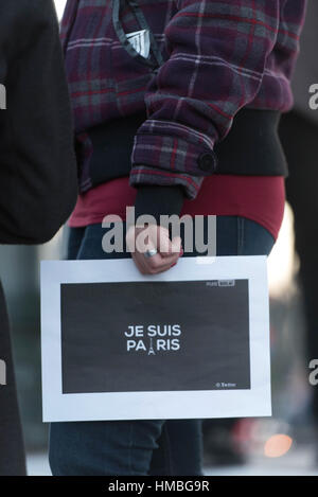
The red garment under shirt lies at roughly 174 centimeters from the camera.
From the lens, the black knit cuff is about 166 centimeters away.
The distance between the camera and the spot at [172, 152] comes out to 165 centimeters.
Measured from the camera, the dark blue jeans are 173 centimeters away.
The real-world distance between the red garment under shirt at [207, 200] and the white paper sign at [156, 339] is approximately 20 centimeters.
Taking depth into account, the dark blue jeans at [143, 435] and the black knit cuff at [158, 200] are 32 centimeters apart.
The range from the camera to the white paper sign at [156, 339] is 170 centimeters.
